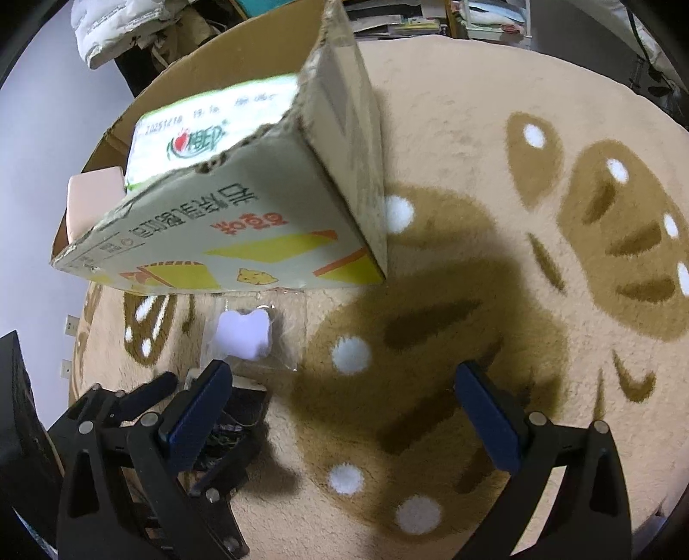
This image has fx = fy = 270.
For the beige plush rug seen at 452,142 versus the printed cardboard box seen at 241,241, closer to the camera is the printed cardboard box.
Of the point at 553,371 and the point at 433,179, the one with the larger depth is the point at 433,179.
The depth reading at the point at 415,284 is 13.6 centimetres.
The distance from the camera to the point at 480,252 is 12.8 centimetres.
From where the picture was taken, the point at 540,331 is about 10.6 centimetres away.
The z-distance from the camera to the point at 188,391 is 8.0 centimetres.
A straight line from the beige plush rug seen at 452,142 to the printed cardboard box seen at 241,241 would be 15.1 centimetres long.
